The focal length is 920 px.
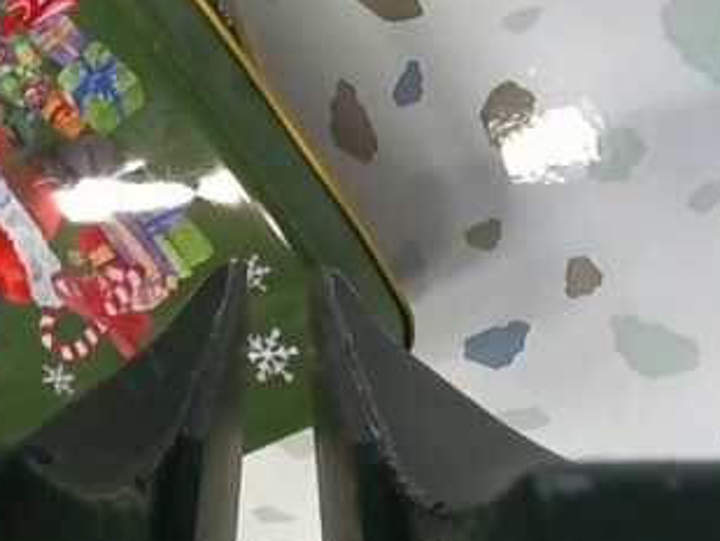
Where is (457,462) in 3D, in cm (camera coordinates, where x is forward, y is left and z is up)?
(7.6, -0.8, -1.5)

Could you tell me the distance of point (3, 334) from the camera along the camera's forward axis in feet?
0.71

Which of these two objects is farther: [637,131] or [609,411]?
[609,411]

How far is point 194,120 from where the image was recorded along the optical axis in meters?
0.17

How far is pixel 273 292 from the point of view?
18.7 cm

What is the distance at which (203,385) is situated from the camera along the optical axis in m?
0.10

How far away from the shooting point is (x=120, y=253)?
19.4 centimetres

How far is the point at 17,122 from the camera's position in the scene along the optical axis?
18.5 cm

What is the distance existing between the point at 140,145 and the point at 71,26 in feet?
0.09

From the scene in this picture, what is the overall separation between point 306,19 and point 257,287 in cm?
7.1

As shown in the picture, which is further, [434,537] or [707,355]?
[707,355]

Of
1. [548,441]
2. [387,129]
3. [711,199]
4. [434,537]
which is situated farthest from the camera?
[548,441]

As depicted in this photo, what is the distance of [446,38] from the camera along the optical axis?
20.6 centimetres

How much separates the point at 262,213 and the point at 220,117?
0.02 m

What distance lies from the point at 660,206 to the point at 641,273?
0.02 m

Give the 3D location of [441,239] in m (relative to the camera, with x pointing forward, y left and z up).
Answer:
(0.230, -0.020, 0.008)

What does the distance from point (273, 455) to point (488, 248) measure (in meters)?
0.11

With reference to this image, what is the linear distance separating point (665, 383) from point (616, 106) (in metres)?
0.07

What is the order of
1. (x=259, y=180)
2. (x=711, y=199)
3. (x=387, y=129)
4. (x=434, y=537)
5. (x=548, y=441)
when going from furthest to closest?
1. (x=548, y=441)
2. (x=387, y=129)
3. (x=711, y=199)
4. (x=259, y=180)
5. (x=434, y=537)

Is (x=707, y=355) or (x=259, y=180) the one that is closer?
(x=259, y=180)

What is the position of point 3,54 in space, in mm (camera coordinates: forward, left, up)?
(178, 72, 44)

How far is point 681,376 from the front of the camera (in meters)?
0.22

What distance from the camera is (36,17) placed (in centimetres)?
17.2
